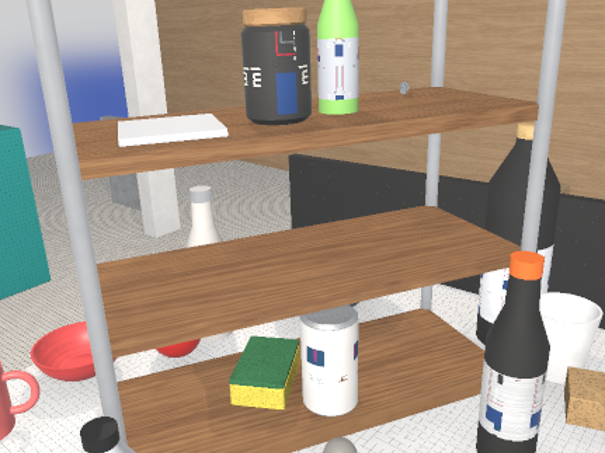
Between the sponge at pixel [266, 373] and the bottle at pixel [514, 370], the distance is 11.0 inches.
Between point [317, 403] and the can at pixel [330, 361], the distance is 2.4 inches.
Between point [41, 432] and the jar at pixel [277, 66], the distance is 20.1 inches.
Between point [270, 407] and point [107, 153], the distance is 14.4 inches.
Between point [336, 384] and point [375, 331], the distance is 8.2 inches.
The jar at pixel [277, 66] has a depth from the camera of 21.1 inches.
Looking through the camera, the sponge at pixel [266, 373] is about 27.1 inches away.
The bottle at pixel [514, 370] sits 22.2 inches from the camera.
